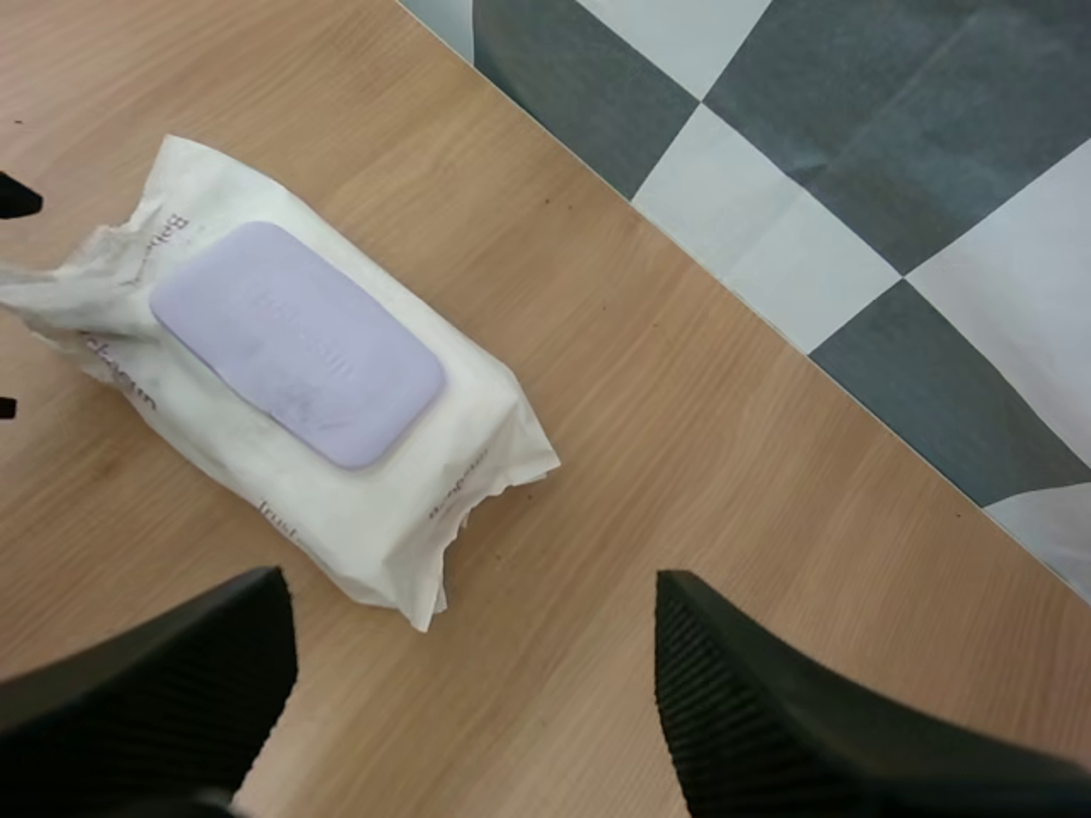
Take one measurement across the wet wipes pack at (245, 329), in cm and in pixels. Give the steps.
Physical size ≈ 20.3 cm
Edge pixels: (121, 225), (466, 514)
Size in pixels = √((466 - 121)² + (514 - 225)²) = 450 px
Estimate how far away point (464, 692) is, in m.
0.309
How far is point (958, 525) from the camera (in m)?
0.431
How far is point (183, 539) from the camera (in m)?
0.298
